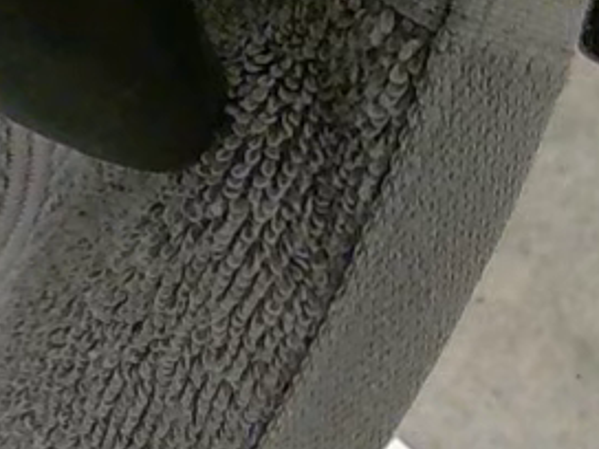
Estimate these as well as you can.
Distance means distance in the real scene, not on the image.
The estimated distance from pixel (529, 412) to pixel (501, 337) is 0.063 m.
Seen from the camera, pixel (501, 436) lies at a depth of 0.701 m.
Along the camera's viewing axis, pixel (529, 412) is 0.691 m out.
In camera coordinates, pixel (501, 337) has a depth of 0.701 m.
